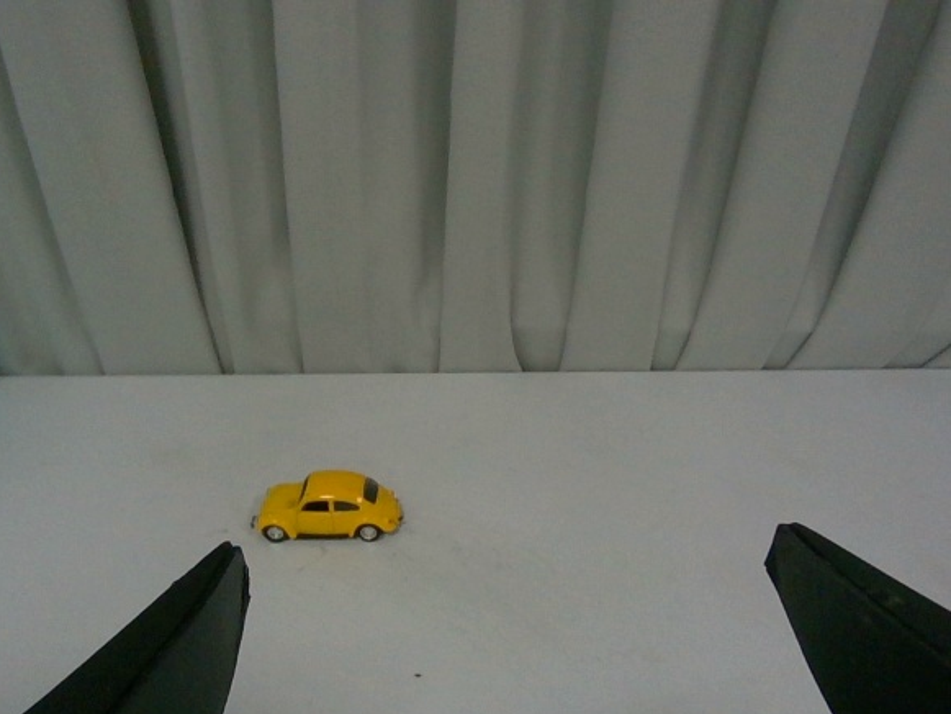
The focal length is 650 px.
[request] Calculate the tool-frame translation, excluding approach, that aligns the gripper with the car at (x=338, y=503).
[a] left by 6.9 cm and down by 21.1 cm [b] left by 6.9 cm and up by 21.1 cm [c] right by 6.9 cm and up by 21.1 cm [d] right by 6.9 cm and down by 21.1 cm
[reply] a
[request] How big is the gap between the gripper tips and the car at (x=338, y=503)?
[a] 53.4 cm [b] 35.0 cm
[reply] b
